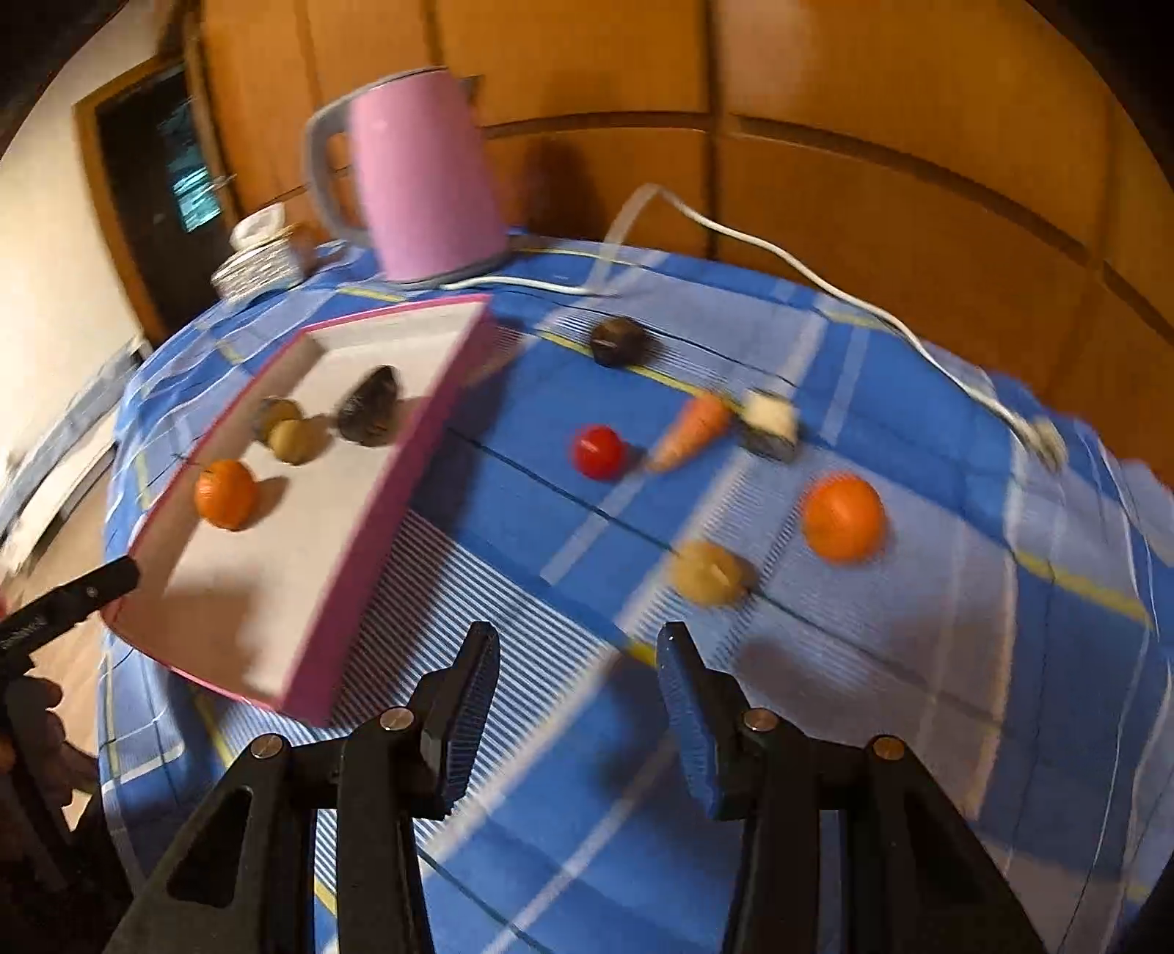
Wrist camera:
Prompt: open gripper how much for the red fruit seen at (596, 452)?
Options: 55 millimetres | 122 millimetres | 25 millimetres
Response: 25 millimetres

